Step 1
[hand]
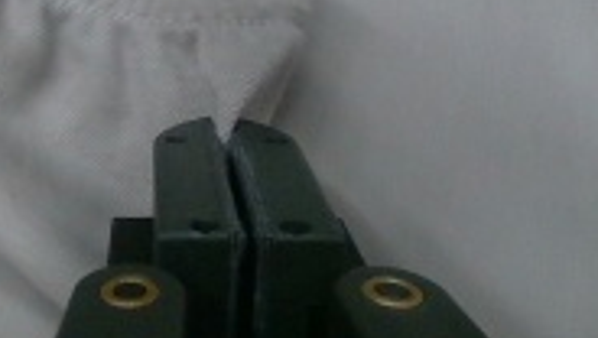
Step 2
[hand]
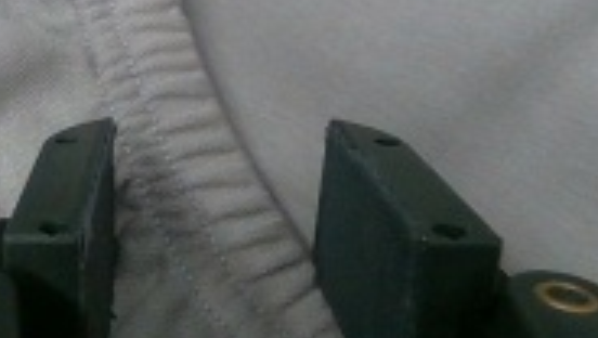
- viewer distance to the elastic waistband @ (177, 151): 103 mm
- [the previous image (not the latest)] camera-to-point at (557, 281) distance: 101 mm
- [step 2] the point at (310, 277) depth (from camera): 97 mm
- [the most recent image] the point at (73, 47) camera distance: 114 mm
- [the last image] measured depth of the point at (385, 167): 85 mm
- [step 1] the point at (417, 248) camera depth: 102 mm
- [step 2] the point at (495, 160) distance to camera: 110 mm
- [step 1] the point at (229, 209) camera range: 80 mm
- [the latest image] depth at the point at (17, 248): 67 mm
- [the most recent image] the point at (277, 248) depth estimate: 98 mm
